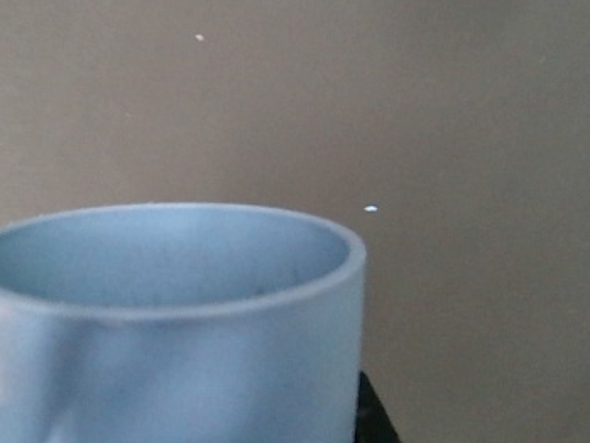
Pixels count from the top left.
### camera to the cup at column 163, row 391 distance pls
Measure in mm.
~97 mm

### What's the distance from my viewpoint to the point at column 327, row 418? Measure in mm.
~118 mm

### How far into the scene is the point at column 523, row 274, counting from the camera? Measure in mm.
~466 mm

### Distance, the point at column 176, row 49 to the point at column 508, row 310? Measure in mm.
~289 mm

### Is the point at column 176, row 49 further away from the camera than the point at column 531, row 374? True or false?
false

### Which object lies further away from the lens, the point at column 274, row 95 or the point at column 508, row 310?
the point at column 508, row 310

### Tell me the distance from the viewpoint to the point at column 328, row 134. Measure in mm.
~403 mm

